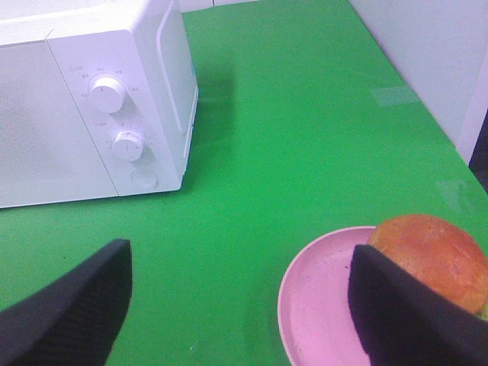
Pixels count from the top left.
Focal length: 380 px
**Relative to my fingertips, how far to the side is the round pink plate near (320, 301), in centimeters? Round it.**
For the fingers to line up with the round pink plate near (320, 301), the hand should shift 8cm to the right.

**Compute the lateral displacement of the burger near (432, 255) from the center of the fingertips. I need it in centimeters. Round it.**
The sideways correction needed to align the end effector with the burger near (432, 255) is 15cm to the right.

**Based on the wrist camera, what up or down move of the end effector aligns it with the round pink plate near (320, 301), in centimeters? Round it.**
From the hand camera's perspective, the round pink plate near (320, 301) is offset from the gripper centerline by 20cm down.

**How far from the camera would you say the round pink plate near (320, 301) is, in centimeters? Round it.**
The round pink plate near (320, 301) sits 40cm from the camera.

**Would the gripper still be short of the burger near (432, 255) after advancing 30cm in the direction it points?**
no

